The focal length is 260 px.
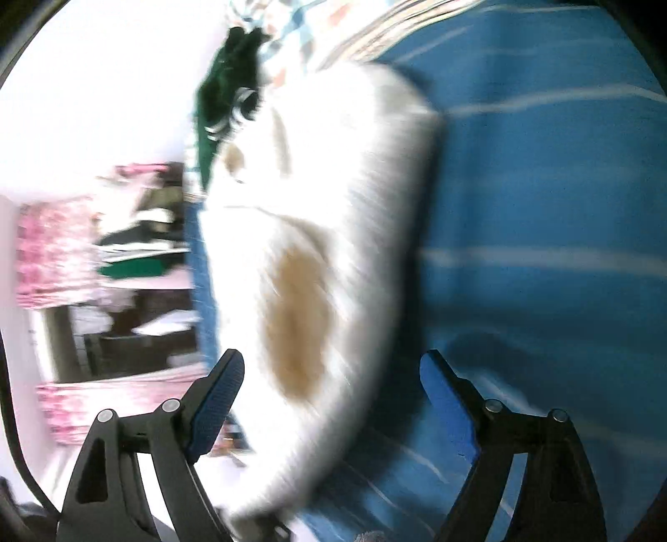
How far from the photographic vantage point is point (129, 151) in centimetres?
126.4

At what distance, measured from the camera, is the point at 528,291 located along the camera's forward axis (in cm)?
9.7

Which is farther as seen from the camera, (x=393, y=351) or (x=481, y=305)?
(x=393, y=351)

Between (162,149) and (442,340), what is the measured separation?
2.13m

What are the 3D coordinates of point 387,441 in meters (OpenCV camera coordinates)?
(0.043, 0.125, 0.173)

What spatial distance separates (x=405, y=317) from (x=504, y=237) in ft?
0.26

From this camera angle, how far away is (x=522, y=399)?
95 millimetres

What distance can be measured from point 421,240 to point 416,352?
0.07 m

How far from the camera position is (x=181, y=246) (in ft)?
5.57

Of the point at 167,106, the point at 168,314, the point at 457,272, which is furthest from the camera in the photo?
the point at 168,314

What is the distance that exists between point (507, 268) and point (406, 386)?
100mm

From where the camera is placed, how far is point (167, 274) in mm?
1703

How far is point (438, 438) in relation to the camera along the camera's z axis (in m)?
0.14

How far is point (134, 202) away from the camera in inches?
56.95

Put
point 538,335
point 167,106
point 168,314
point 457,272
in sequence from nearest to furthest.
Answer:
point 538,335
point 457,272
point 167,106
point 168,314

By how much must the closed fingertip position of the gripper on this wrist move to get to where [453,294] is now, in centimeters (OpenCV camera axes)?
(6.5, -3.1, 0.2)

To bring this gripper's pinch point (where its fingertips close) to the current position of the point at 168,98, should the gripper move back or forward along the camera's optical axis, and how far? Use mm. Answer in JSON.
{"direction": "forward", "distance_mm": 839}

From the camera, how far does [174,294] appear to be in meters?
1.89

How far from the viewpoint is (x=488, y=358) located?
0.373 ft

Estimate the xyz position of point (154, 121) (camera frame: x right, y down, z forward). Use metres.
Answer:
(-1.138, -1.041, 1.108)

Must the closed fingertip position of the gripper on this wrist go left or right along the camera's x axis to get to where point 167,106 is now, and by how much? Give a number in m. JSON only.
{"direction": "left", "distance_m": 0.990}

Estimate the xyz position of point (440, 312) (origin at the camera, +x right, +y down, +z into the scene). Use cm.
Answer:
(6.1, 1.6, 13.8)

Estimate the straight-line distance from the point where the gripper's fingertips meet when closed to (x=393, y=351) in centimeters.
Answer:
5.6

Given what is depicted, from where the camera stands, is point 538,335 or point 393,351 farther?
point 393,351

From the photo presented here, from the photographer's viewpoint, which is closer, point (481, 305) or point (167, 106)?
point (481, 305)

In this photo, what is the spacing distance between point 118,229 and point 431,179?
7.080 ft
